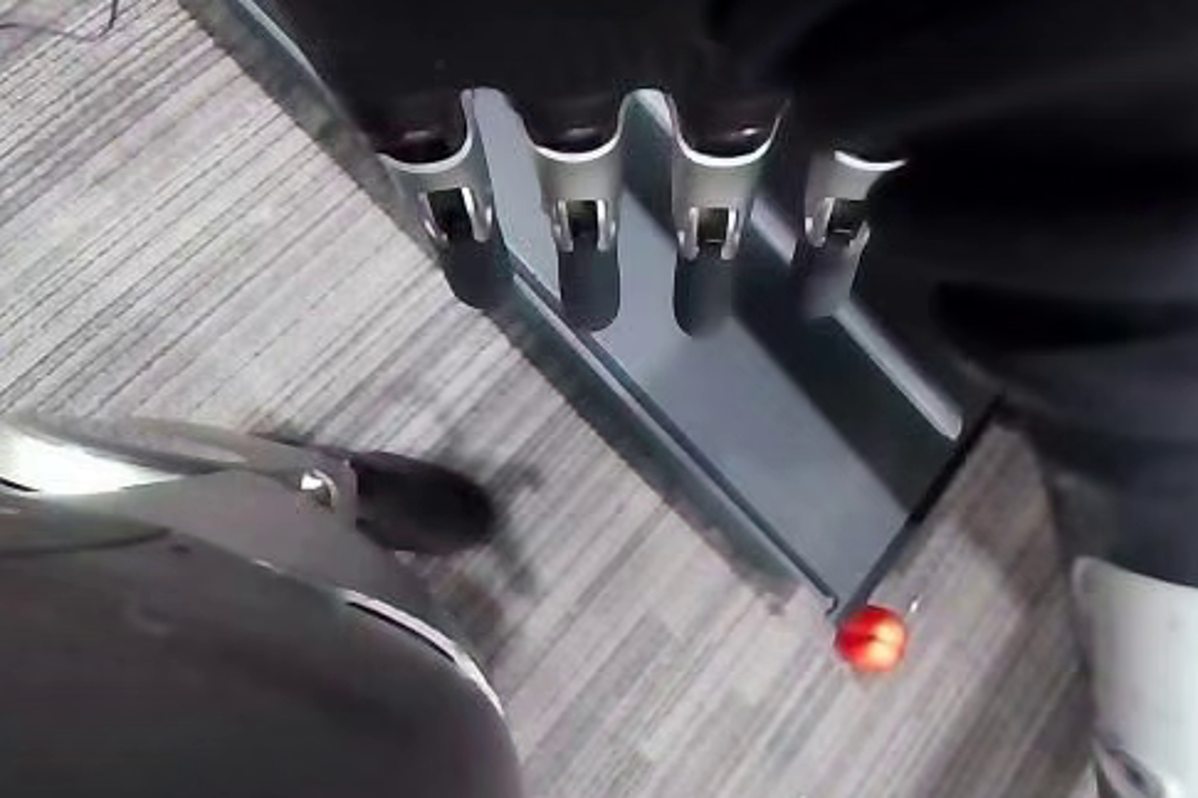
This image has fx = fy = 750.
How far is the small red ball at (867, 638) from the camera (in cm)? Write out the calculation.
Real size ≈ 5.9 cm
Endpoints: (837, 628), (903, 650)
Size in pixels = sqrt((903 - 837)^2 + (650 - 628)^2) = 70 px
Depth = focal length * real size / size in pixels = 750 * 5.9 / 70 = 63.2 cm
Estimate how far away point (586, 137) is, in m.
0.12
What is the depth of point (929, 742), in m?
0.74
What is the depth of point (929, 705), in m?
0.74
